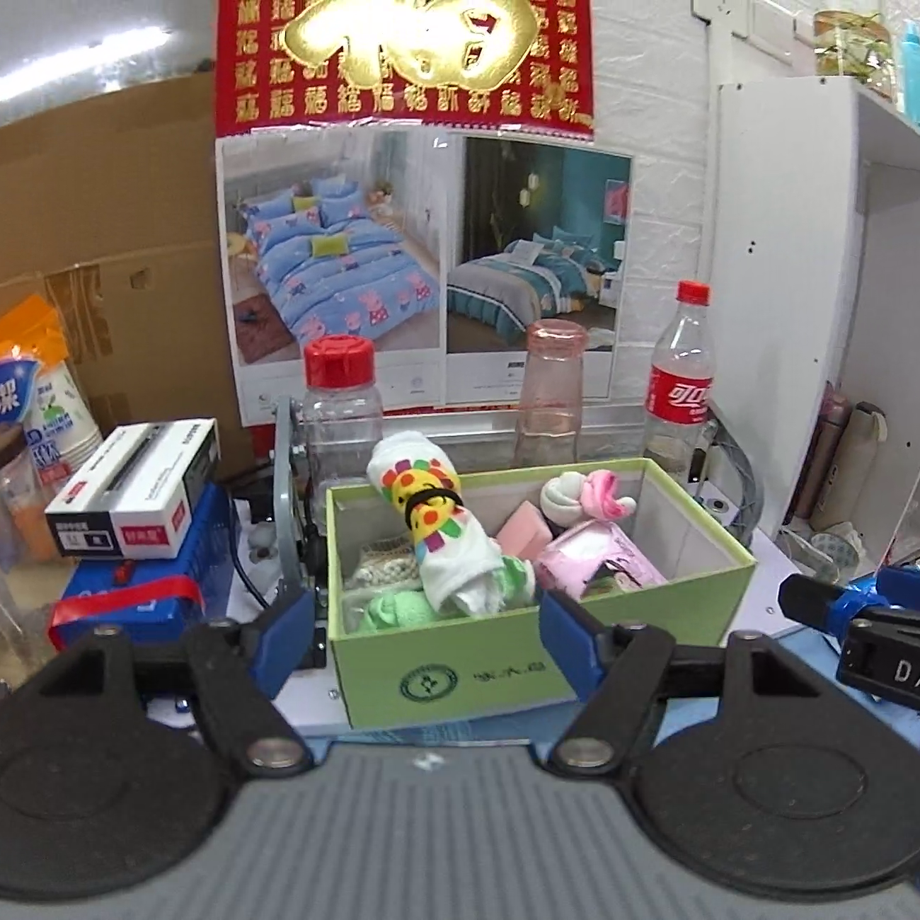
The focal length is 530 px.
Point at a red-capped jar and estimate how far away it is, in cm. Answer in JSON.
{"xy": [342, 418], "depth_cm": 39.2}
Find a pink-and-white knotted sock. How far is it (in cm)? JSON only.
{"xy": [579, 495], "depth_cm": 39.2}
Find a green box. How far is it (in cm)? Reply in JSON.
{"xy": [676, 610], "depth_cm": 29.5}
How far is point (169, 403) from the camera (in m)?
0.476
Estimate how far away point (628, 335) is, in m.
0.544
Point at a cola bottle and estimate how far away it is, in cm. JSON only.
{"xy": [683, 382], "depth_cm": 41.5}
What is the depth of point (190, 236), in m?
0.403
